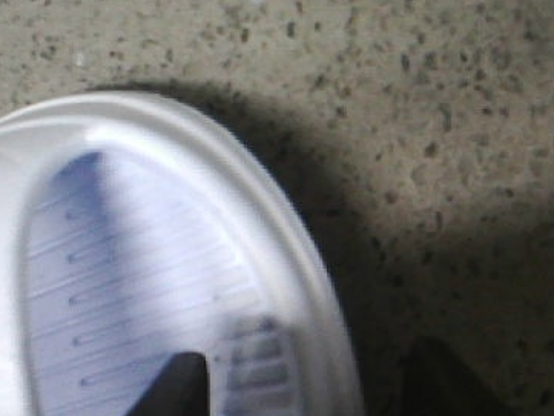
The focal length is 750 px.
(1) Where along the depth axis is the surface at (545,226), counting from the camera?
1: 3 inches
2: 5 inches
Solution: 2: 5 inches
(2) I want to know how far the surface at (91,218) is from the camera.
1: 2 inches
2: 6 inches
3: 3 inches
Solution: 2: 6 inches
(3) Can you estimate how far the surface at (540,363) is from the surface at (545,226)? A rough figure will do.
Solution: 1 inch
